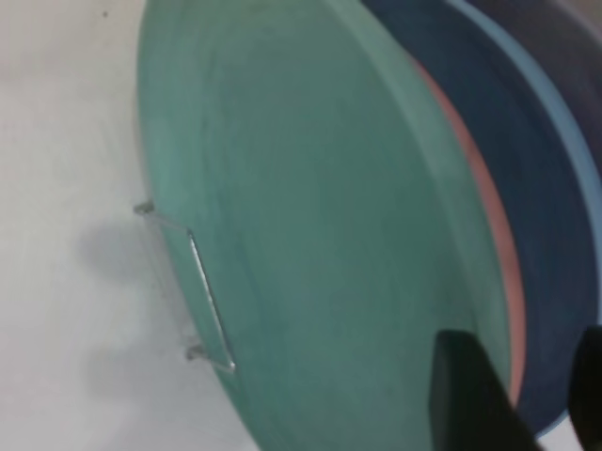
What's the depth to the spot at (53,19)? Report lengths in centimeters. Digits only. 30.7
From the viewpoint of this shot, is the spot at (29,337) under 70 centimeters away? Yes
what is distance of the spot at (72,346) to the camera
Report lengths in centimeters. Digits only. 30.6
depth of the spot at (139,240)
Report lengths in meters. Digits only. 0.321
